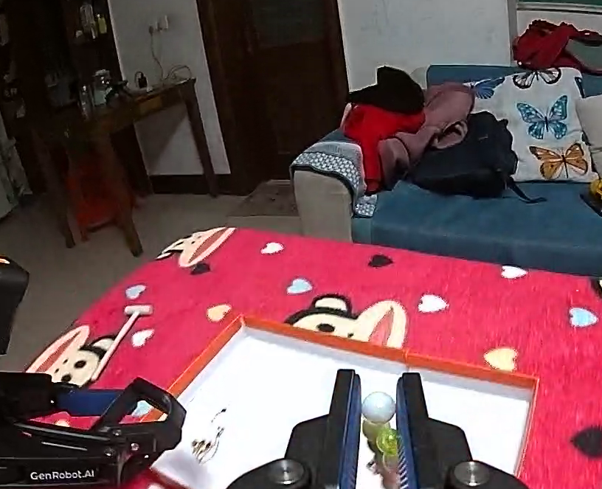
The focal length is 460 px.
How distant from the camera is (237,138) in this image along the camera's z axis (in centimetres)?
268.9

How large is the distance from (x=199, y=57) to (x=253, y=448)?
2.56m

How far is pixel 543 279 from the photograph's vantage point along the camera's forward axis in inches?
18.17

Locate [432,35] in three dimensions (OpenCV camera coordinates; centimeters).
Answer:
(56.5, -96.0, 184.0)

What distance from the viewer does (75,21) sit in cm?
300.2

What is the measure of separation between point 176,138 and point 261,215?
90.7cm

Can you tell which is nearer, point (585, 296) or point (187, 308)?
point (585, 296)

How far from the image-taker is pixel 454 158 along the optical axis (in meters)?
1.46

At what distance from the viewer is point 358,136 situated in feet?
4.97

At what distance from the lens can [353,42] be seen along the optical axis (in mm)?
2036

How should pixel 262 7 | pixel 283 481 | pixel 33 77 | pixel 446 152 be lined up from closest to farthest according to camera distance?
1. pixel 283 481
2. pixel 446 152
3. pixel 262 7
4. pixel 33 77

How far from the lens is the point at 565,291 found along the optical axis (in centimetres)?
43.5

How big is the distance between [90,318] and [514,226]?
1.12 metres

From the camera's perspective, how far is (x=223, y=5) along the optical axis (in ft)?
7.69

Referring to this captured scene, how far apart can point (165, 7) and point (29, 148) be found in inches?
96.92

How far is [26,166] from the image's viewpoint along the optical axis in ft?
13.40

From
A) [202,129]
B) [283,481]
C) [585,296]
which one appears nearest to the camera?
[283,481]

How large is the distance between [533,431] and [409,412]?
0.924 feet

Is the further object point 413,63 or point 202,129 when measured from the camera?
point 202,129

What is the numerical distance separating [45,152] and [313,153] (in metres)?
2.07

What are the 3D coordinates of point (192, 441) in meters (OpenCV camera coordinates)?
(-0.100, 0.170, 0.365)

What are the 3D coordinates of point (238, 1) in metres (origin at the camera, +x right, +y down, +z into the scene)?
(-0.417, -1.438, 2.411)
